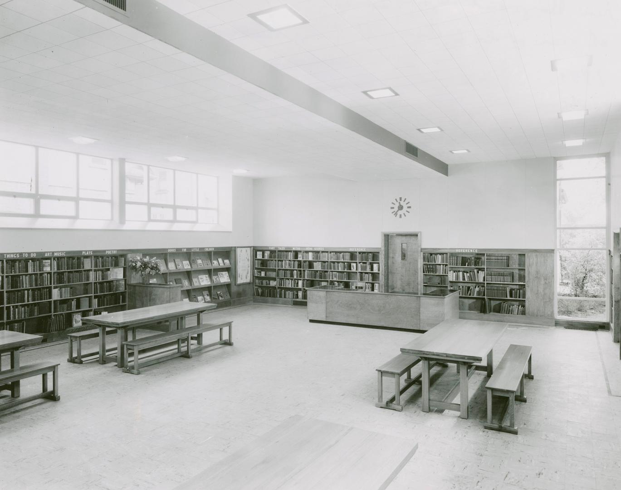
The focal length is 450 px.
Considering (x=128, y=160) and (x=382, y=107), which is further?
(x=128, y=160)

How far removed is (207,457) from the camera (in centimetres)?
375

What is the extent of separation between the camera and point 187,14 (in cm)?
369

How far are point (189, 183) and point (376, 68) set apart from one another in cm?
815

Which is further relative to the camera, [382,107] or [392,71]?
[382,107]

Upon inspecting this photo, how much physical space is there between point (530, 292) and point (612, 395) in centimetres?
488

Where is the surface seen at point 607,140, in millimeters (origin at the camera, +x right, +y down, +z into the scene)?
(5474, -1929, 8266)

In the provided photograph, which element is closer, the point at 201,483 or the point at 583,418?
the point at 201,483

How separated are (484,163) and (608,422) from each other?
7.14 meters

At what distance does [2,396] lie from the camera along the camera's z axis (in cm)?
521

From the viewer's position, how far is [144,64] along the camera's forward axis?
4102 millimetres

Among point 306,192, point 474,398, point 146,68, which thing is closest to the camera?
point 146,68

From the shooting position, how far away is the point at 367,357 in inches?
276

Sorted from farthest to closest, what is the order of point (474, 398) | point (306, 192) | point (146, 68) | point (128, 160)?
point (306, 192) > point (128, 160) > point (474, 398) > point (146, 68)

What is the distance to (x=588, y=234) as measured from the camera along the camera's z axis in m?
9.67

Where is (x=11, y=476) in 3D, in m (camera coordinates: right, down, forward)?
(-2.30, 1.78, 3.44)

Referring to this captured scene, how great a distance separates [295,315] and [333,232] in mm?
2606

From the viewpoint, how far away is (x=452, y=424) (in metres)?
4.44

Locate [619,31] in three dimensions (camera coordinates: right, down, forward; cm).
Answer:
(272, -187, 394)

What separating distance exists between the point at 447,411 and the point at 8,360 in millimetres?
6352

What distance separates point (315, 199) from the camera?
12602mm

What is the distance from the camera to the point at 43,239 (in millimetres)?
8148

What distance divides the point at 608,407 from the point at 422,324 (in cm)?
420
